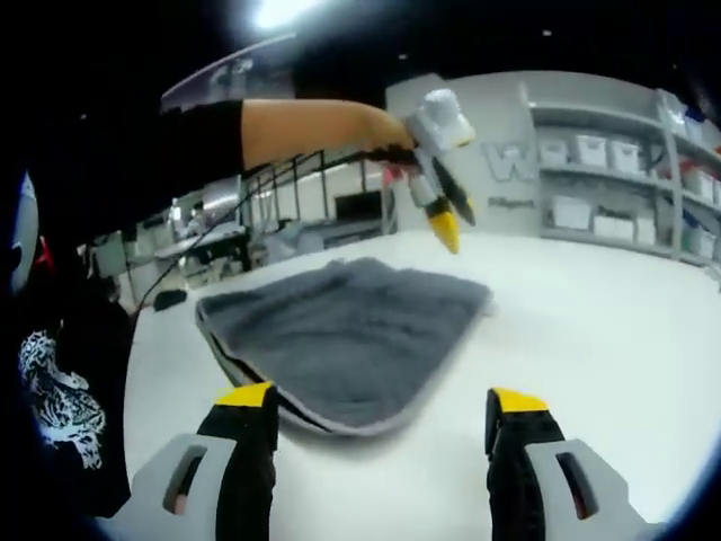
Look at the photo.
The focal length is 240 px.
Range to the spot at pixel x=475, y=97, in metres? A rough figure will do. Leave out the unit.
1.98
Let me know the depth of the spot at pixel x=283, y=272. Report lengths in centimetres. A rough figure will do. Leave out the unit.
57
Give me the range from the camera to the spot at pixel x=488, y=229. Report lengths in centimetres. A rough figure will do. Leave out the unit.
244
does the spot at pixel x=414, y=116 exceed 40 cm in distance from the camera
No.
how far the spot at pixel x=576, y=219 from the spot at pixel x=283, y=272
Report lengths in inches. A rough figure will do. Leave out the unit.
92
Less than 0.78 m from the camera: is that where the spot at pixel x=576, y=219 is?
No.
